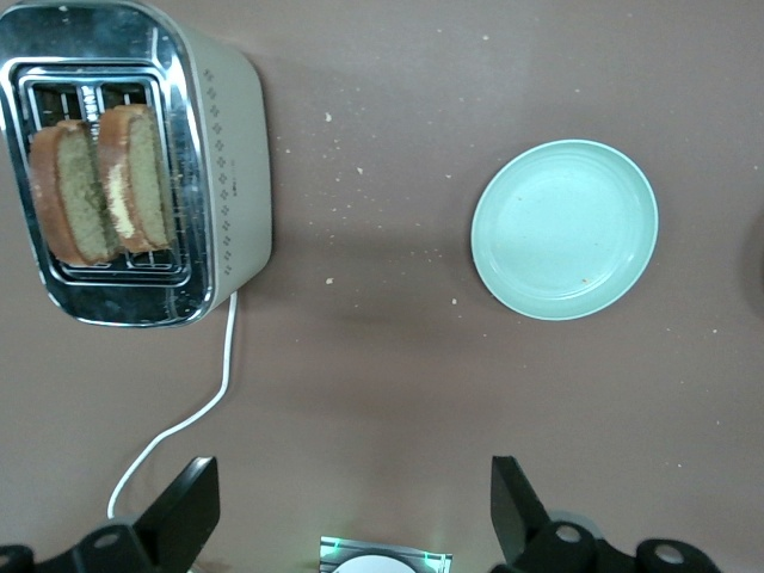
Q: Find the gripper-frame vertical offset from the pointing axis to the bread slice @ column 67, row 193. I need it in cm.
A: up: 11.6
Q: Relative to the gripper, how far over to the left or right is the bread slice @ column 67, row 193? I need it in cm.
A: left: 21.2
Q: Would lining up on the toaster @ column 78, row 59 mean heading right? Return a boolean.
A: false
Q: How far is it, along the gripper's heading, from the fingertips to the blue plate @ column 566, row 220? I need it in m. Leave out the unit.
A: 0.361
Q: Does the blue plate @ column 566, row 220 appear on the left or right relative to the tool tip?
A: right
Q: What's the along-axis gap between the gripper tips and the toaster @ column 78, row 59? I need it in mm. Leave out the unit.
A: 180
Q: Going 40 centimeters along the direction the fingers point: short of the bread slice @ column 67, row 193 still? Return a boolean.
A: false
